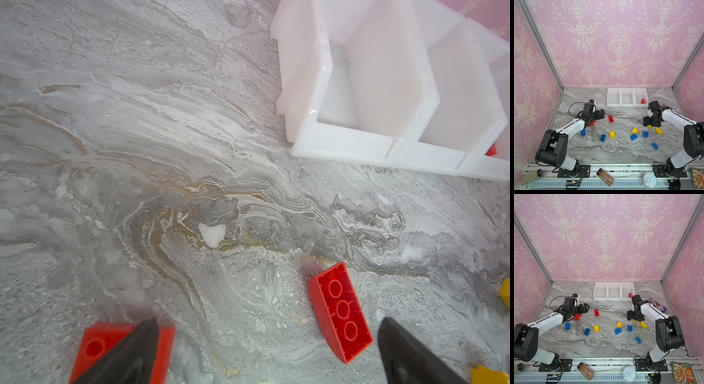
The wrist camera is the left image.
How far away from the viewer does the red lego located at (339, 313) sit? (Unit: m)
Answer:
0.19m.
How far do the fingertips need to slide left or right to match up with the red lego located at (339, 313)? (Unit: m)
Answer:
Right by 0.06m.
